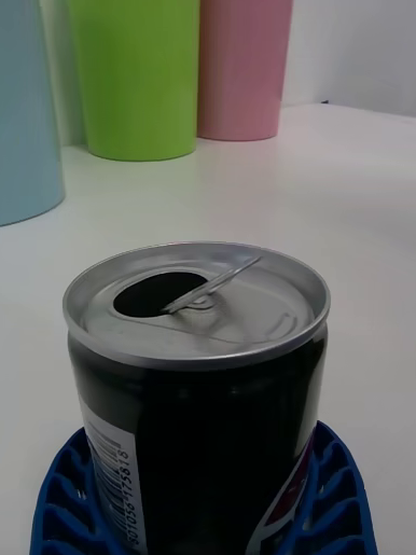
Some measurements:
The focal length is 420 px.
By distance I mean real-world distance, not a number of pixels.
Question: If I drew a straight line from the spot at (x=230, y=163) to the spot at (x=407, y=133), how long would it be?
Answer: 38.2 centimetres

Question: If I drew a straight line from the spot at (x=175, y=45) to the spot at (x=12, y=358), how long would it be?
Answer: 41.6 centimetres

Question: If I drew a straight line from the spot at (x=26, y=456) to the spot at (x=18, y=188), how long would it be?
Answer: 25.5 centimetres

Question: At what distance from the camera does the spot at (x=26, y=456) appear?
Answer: 16.9 centimetres

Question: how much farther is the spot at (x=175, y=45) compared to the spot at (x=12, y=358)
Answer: 27.1 centimetres

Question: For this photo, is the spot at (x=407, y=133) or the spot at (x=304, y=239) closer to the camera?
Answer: the spot at (x=304, y=239)

